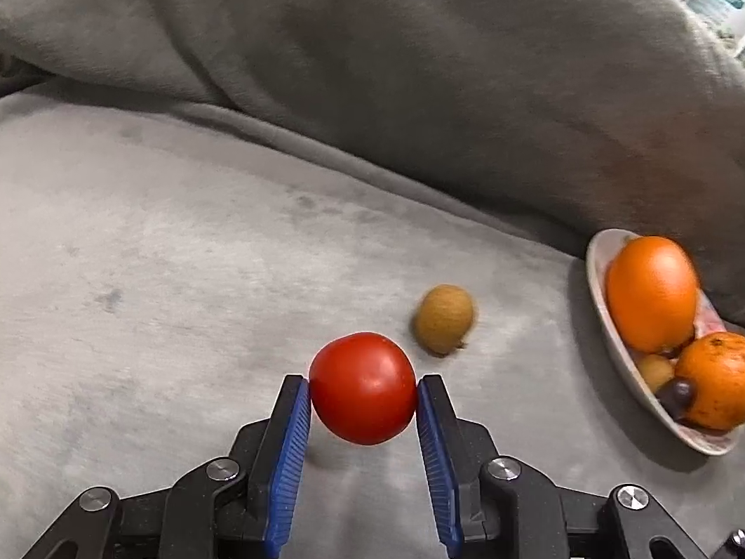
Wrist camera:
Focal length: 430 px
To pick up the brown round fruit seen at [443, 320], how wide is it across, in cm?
About 2.6 cm across.

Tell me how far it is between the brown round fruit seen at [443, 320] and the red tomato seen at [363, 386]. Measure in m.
Estimated: 0.079 m.

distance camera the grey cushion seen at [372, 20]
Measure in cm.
The grey cushion seen at [372, 20] sits about 18.9 cm away.

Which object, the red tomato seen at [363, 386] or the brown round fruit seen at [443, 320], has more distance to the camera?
I think the brown round fruit.

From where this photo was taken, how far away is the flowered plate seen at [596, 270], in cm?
The camera is 24.6 cm from the flowered plate seen at [596, 270].

